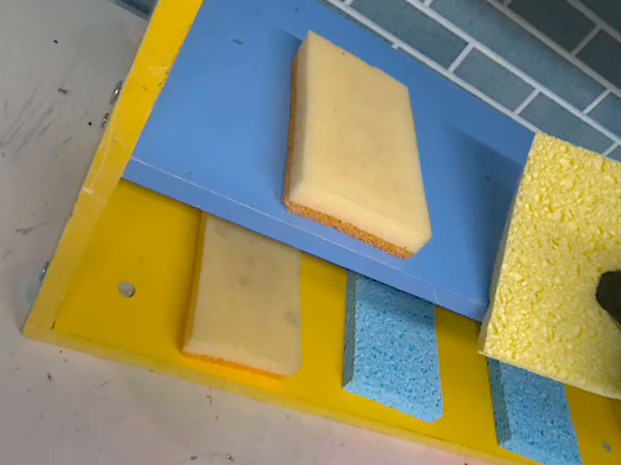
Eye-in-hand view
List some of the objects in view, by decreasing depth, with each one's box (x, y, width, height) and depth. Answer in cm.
1. blue sponge: [344, 272, 99, 151], 41.9 cm
2. beige sponge: [181, 214, 121, 163], 36.0 cm
3. beige sponge: [284, 33, 148, 225], 28.0 cm

